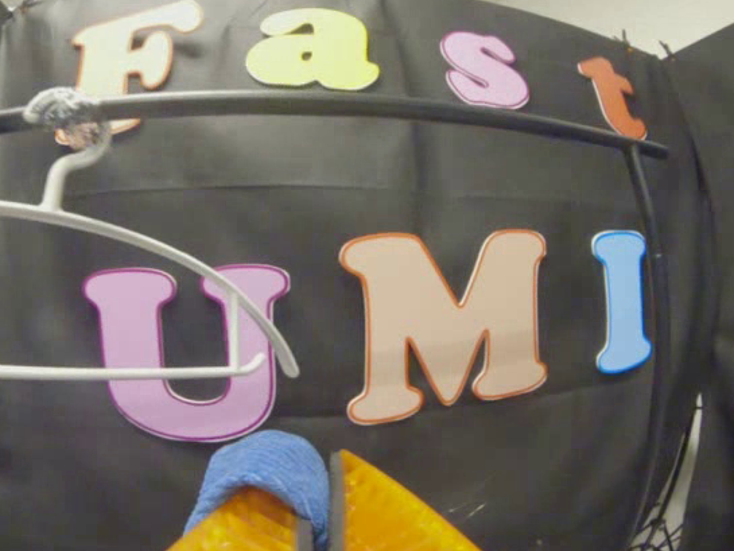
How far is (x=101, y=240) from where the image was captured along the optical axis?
554mm

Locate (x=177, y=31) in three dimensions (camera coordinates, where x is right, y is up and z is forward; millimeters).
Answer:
(-339, 523, 627)

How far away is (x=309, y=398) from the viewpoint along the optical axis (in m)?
0.573

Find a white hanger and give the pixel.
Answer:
(16, 293)

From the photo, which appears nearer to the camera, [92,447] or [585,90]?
[92,447]

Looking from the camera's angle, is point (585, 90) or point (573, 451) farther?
point (585, 90)

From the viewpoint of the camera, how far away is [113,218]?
55.2cm

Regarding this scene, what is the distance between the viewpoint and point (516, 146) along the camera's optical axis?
29.19 inches

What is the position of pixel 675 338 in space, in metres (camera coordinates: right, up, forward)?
(0.701, -0.157, 0.776)

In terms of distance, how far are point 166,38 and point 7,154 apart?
0.373 metres

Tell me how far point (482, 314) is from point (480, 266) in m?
0.085

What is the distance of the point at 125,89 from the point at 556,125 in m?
0.655

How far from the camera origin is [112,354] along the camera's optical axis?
1.736 ft

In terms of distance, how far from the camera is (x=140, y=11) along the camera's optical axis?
618 millimetres

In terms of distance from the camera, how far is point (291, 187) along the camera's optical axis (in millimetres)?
617

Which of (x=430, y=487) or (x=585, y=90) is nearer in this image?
(x=430, y=487)

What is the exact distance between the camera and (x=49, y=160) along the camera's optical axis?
0.502 meters

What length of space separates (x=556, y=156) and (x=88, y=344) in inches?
35.46

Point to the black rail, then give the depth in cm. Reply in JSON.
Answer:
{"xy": [260, 104], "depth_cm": 23.3}
